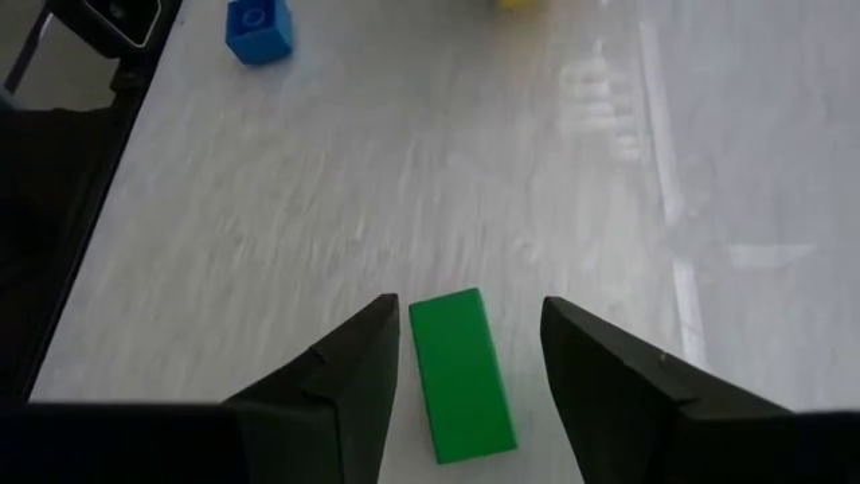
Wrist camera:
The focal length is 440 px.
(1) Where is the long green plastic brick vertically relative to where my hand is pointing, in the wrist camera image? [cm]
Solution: Offset is 4.9 centimetres down.
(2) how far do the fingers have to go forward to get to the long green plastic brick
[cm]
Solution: 4.0 centimetres or so.
